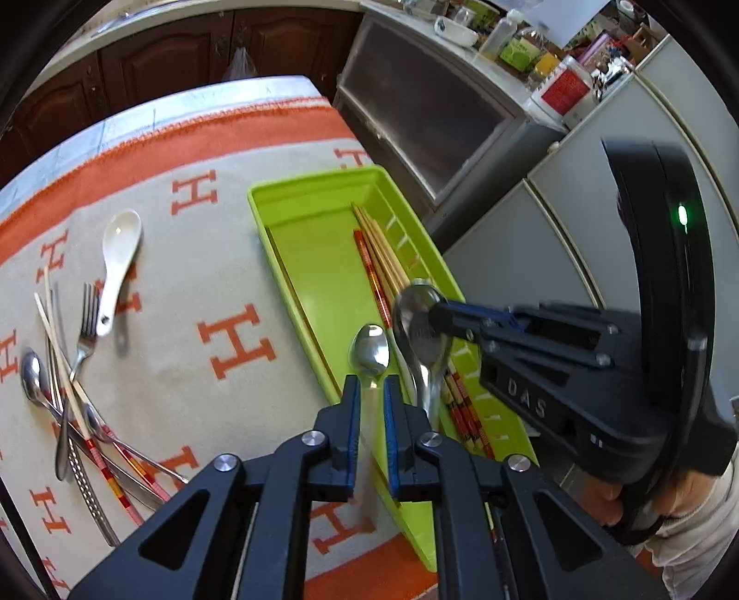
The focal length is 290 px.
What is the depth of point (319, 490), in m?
0.07
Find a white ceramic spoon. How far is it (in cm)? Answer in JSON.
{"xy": [129, 236], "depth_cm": 17.8}
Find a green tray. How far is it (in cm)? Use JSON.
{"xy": [306, 221], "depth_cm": 23.4}
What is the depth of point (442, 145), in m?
0.54
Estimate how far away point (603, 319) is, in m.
0.11
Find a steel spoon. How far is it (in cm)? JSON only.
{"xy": [424, 349], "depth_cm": 17.1}
